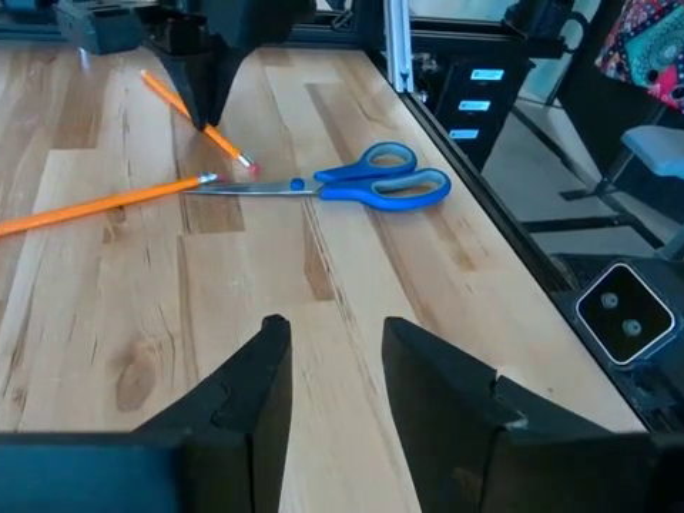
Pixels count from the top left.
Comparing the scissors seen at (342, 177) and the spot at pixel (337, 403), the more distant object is the scissors seen at (342, 177).
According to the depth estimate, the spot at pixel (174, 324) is 24 centimeters from the camera.
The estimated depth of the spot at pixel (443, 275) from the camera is 30 centimeters.
